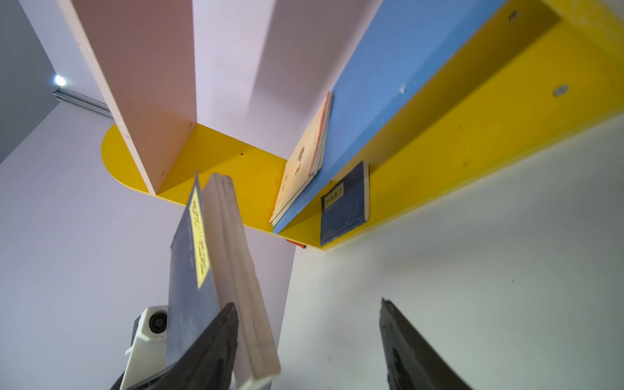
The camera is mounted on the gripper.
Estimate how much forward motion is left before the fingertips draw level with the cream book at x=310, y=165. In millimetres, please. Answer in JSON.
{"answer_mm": 243}
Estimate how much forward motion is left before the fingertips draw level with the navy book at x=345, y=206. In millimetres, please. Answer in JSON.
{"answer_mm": 352}
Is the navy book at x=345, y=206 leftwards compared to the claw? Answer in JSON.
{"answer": false}
